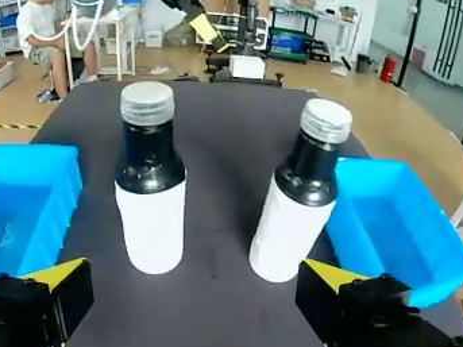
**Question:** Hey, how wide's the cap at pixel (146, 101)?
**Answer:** Best guess: 3.8 centimetres.

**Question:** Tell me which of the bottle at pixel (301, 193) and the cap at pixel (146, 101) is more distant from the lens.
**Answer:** Looks like the bottle.

